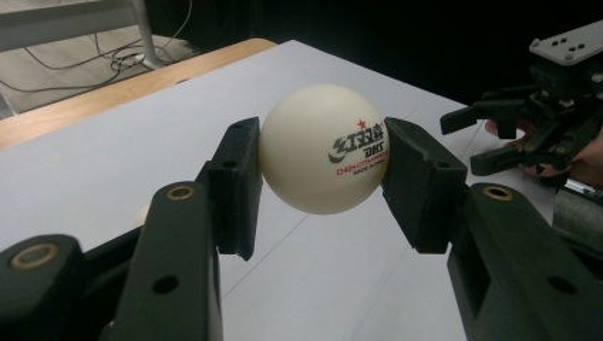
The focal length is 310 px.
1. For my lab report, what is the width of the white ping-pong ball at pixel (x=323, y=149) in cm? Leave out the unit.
4.3
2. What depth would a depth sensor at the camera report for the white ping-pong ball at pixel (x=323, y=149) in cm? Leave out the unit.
9.5
